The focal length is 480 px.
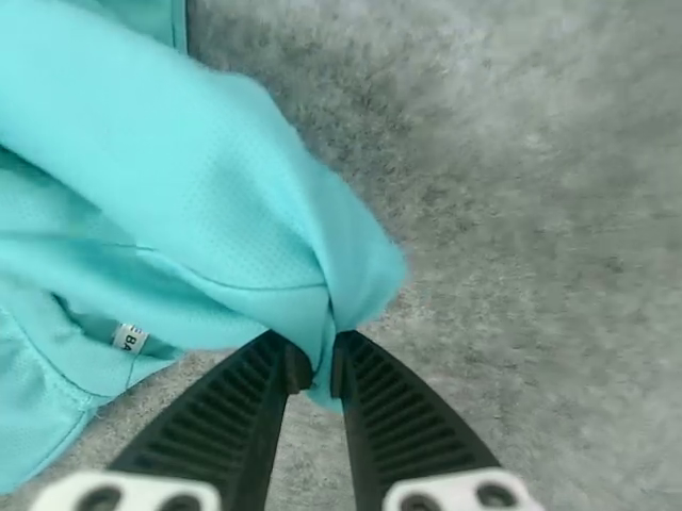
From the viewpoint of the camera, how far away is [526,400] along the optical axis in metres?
0.215

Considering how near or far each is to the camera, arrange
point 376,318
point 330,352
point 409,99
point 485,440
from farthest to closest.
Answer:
point 485,440 > point 376,318 > point 409,99 > point 330,352

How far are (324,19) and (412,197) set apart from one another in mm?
69

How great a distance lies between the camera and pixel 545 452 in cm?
22.6

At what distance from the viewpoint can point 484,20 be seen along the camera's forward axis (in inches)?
6.42

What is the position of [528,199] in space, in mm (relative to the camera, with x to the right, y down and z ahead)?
(68, -22, 185)

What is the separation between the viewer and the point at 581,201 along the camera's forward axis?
18.7cm

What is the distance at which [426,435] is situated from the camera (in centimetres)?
9.0

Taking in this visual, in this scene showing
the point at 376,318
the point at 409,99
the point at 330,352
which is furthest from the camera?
the point at 376,318

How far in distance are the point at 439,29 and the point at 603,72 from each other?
61 millimetres

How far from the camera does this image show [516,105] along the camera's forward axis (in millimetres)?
173

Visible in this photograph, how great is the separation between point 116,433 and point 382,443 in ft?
0.545

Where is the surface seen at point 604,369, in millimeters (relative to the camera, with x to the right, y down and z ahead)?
(112, 51, 214)

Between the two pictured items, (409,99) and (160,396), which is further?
(160,396)

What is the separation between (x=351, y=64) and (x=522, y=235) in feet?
0.304

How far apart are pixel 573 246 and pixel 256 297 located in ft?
0.442

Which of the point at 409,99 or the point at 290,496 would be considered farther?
the point at 290,496

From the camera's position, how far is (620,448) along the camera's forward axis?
229mm

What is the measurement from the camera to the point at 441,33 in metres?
0.164

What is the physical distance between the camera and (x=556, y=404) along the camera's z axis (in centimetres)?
21.8

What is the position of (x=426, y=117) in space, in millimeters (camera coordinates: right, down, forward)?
(27, -50, 173)

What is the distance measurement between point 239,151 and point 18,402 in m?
0.131

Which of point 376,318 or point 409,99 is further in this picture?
point 376,318
